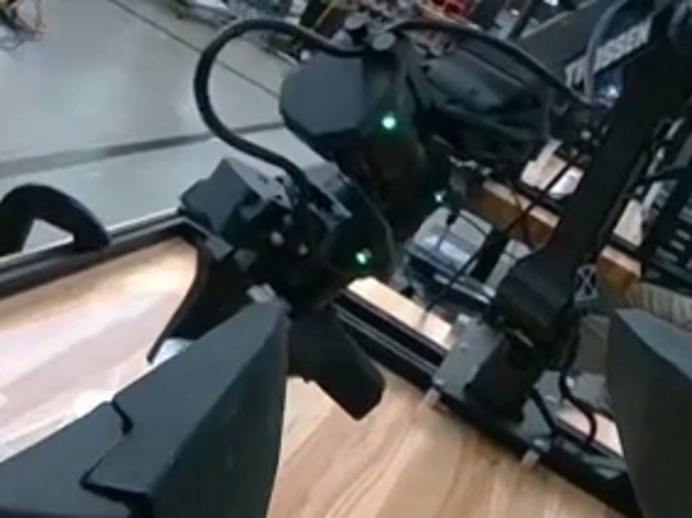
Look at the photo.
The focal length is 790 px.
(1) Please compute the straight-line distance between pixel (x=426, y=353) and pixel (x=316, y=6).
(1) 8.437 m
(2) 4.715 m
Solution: (2)
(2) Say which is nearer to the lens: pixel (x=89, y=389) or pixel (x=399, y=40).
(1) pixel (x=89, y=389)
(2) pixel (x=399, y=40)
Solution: (2)
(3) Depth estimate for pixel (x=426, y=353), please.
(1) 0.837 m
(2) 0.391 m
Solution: (1)
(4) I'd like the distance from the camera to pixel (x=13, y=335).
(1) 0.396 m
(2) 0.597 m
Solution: (2)
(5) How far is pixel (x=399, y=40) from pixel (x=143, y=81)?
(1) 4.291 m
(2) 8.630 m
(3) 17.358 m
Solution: (1)
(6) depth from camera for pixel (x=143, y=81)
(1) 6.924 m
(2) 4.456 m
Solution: (2)
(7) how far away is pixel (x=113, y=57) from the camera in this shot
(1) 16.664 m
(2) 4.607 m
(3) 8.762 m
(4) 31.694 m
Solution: (2)
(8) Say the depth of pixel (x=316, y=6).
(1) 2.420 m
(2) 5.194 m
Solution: (2)
